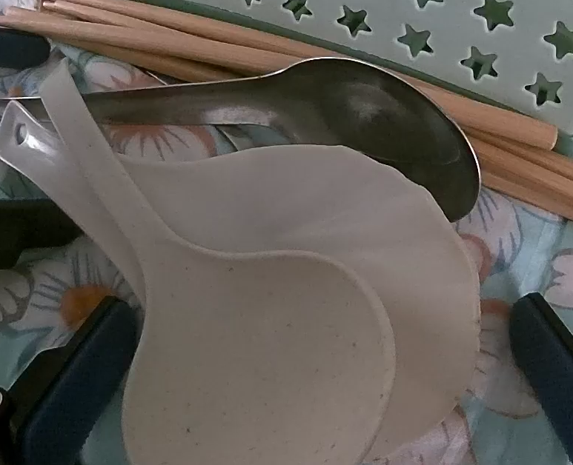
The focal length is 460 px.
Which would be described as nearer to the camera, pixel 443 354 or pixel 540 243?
pixel 443 354

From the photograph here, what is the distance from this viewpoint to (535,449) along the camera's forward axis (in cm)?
10.4

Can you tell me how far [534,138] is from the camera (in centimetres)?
12.7

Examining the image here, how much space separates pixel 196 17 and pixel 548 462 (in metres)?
0.204

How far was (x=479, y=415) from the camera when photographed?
0.112 m

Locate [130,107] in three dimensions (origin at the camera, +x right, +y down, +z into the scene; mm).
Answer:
(-61, -47, 165)

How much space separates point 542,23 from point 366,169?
69 millimetres

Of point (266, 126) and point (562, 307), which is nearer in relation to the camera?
point (562, 307)

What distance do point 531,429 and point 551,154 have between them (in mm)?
90

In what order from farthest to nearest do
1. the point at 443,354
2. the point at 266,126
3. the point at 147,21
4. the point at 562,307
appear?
the point at 147,21, the point at 266,126, the point at 562,307, the point at 443,354

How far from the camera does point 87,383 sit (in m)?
0.096

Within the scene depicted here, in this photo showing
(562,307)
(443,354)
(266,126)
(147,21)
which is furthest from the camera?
(147,21)

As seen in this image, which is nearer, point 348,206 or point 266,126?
point 348,206

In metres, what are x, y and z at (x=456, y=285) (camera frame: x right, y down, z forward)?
(0.039, 0.013, 0.102)

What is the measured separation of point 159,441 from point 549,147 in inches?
5.41

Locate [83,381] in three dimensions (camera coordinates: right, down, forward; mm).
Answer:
(-46, 35, 94)

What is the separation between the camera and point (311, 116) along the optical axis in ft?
0.471

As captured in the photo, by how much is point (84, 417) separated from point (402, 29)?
0.146 m

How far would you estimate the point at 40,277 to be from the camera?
144mm

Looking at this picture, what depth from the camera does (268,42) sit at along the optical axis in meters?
0.161

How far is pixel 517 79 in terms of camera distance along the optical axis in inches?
4.97

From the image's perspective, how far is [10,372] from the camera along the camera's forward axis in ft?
0.418

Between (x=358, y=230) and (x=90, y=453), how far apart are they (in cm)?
10.0
